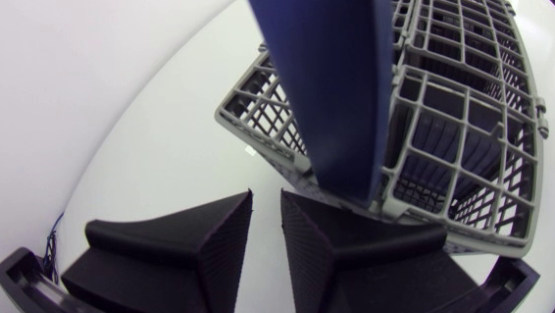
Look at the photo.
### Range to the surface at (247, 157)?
0.239 meters

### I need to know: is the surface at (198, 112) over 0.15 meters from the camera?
yep

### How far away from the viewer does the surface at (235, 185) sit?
0.229 meters

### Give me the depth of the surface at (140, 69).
0.417 meters

